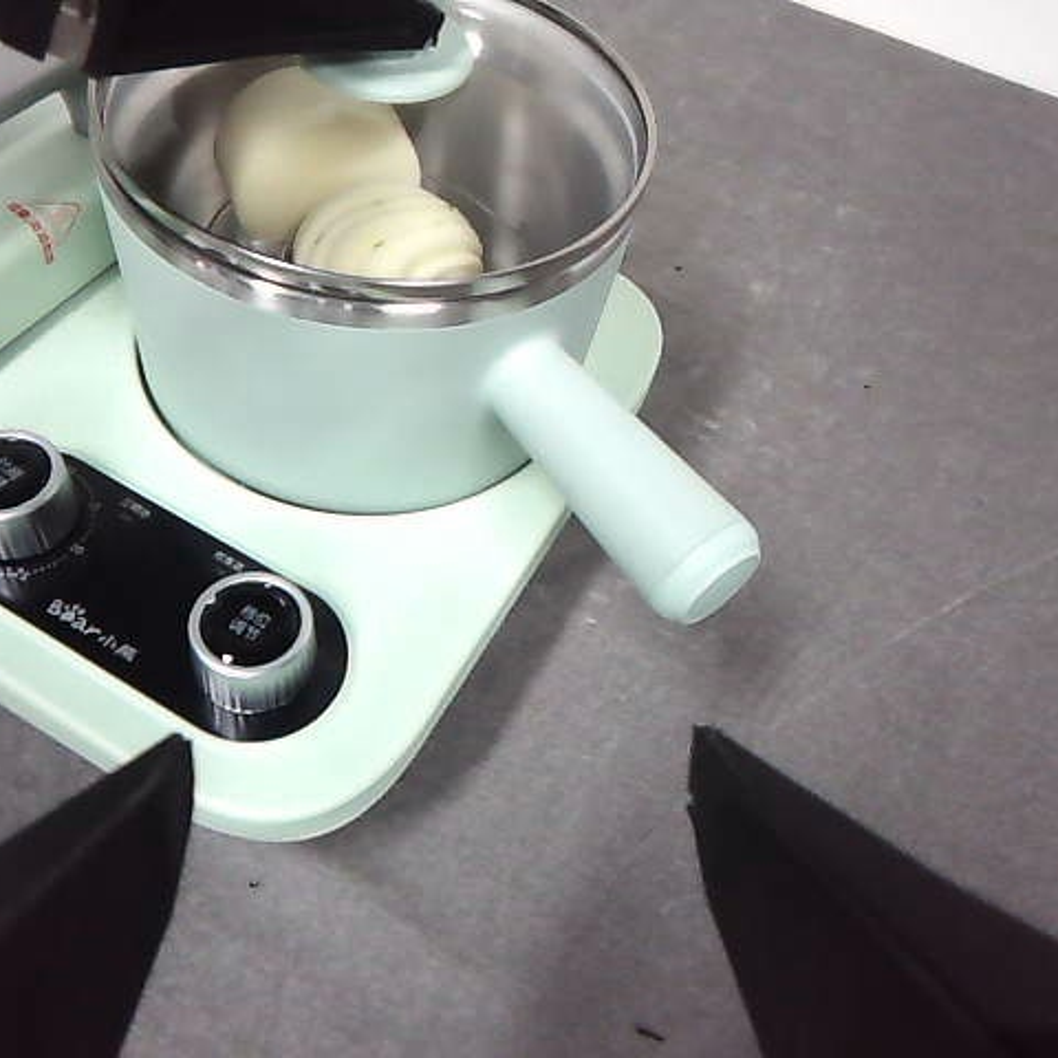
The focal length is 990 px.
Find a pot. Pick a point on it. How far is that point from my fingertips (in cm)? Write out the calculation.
Where the fingertips would meet: pixel (448, 764), depth ≈ 12.3 cm
Pot: pixel (351, 395), depth ≈ 26.4 cm
Ahead = object depth − fingertip depth = 26.4 − 12.3 = 14.1 cm
Right of the fingertips ≈ -2.5 cm
Down from the fingertips ≈ -6.4 cm
Total distance = √(ahead² + right² + down²) = √(14.1² + (-2.5)² + (-6.4)²) = 15.7 cm
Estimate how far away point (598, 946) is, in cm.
29.4
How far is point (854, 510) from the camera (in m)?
0.401
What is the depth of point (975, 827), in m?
0.328
